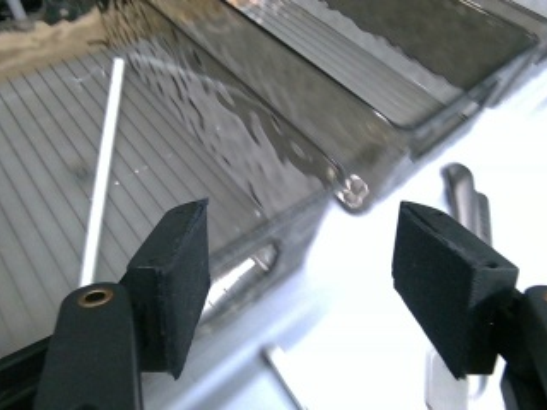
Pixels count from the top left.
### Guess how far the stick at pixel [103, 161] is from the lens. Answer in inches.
9.3in

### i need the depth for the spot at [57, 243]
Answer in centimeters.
20.2cm

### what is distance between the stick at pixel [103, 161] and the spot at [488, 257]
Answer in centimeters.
22.5cm

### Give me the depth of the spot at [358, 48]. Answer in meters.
0.345m

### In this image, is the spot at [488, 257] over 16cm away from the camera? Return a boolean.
False

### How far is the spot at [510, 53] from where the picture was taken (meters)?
0.270m

